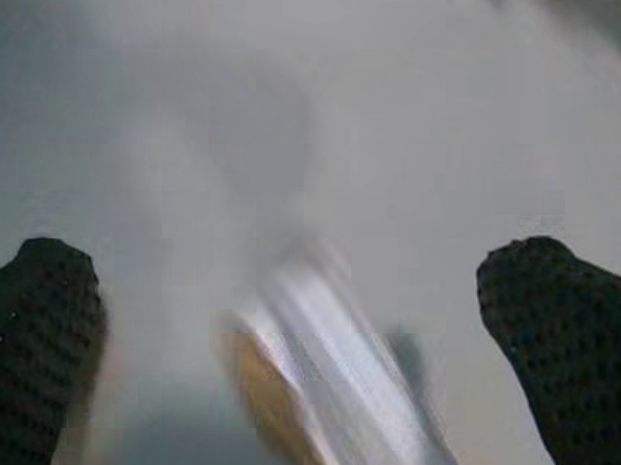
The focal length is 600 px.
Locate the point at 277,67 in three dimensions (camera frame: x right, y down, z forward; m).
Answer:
(-0.008, -0.038, 0.138)

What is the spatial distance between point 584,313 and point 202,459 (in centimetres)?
6.7

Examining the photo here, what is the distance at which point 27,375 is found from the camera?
0.231 ft

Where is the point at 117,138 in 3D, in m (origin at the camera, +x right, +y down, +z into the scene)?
(-0.037, -0.018, 0.111)

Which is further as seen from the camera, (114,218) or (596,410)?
(114,218)

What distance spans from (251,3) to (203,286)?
0.226 feet

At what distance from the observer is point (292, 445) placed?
0.11 m

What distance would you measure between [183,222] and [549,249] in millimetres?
64

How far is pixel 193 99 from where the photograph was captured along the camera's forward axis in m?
0.12

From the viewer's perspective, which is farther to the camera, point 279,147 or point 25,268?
point 279,147

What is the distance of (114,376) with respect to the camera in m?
0.10

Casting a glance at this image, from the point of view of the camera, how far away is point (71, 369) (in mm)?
84

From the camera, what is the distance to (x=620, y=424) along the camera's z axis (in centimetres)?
7.5

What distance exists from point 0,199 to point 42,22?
3.6 centimetres

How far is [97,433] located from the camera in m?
0.10

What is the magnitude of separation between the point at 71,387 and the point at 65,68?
2.30 inches

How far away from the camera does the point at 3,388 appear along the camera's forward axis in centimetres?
6.5

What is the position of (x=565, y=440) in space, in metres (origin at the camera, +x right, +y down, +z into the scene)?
(0.033, 0.027, 0.083)

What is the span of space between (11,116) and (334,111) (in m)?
0.07

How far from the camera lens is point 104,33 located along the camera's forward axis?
11.4 centimetres

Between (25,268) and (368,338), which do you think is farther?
(368,338)
